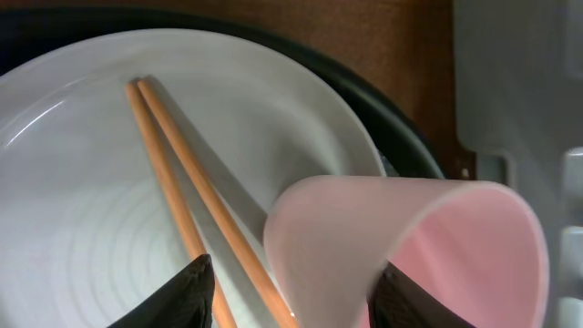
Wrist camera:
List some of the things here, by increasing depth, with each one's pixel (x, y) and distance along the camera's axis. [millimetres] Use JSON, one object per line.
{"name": "black round tray", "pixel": [25, 35], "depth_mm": 95}
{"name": "white plate", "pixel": [88, 232], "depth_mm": 120}
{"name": "wooden chopstick", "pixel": [175, 198], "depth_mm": 126}
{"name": "wooden chopstick", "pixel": [248, 259], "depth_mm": 134}

